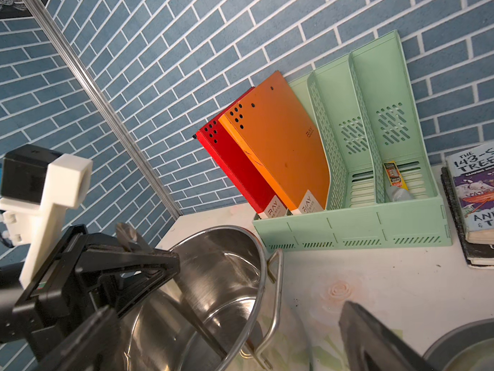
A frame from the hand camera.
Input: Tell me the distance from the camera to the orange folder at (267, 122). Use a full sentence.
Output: Measured from the camera, the orange folder at (267, 122) is 47.0 cm away.
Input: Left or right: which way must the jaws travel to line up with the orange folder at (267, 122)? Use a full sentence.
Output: Compared with the jaws, the orange folder at (267, 122) is off to the right.
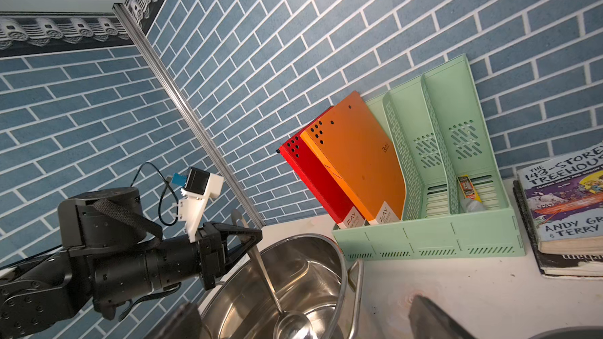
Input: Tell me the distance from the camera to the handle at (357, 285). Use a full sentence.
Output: Measured from the camera, the handle at (357, 285) is 26.9 cm away.
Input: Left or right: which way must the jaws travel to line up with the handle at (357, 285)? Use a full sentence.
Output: Compared with the jaws, the handle at (357, 285) is off to the right.
